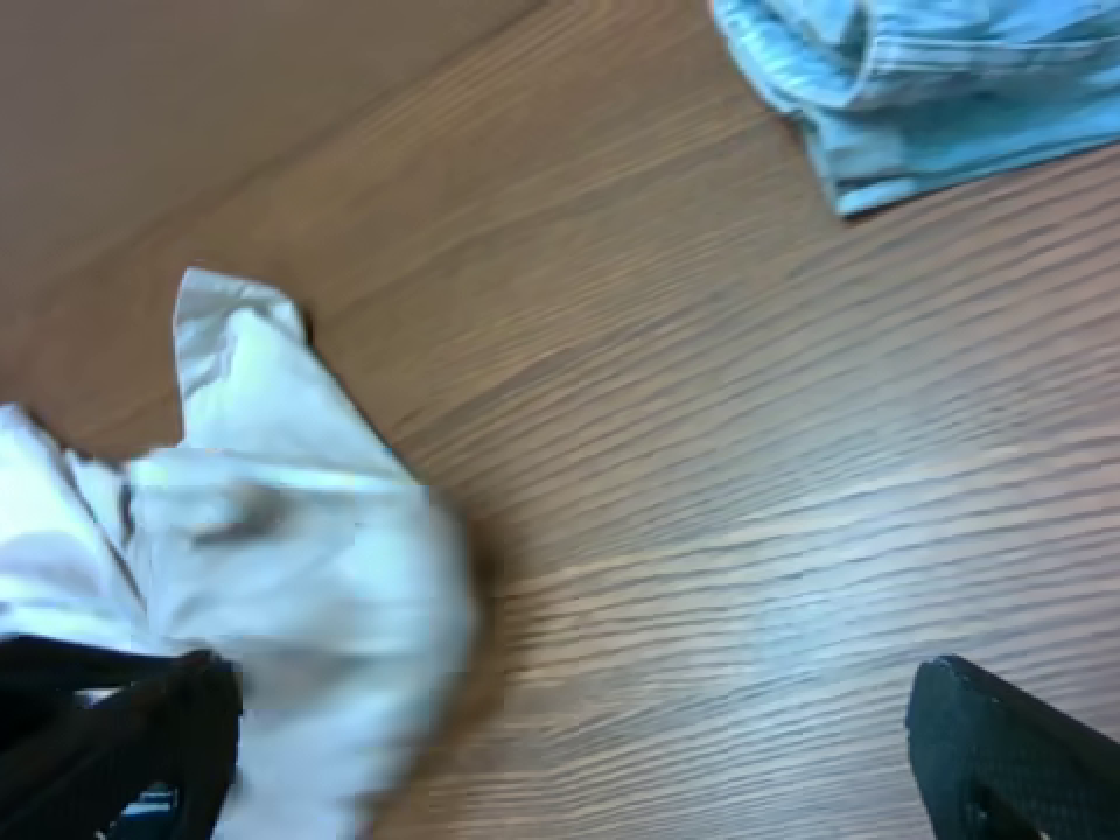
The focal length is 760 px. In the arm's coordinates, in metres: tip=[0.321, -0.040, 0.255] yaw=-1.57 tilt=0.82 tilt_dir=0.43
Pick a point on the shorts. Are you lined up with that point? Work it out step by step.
Shorts: pixel (278, 561)
Spot straight below the gripper: (823, 664)
Gap right in the picture ≈ -0.234 m
Gap up in the picture ≈ 0.046 m
Picture right, in the arm's axes = (cos(yaw), sin(yaw)) = (cos(-1.57), sin(-1.57)) = (0.001, -1.000)
Picture up, in the arm's axes = (-sin(yaw), cos(yaw)) = (1.000, 0.001)
Move = gap right · picture right + gap up · picture up = -0.234 · (0.001, -1.000) + 0.046 · (1.000, 0.001) = (0.046, 0.234) m
Target = tip + move = (0.321, -0.040) + (0.046, 0.234) = (0.367, 0.194) m
Length of the move = √(0.046² + 0.234²) = 0.238 m
Lined up (within 0.02 m)? 0.238 ≥ 0.02, so no
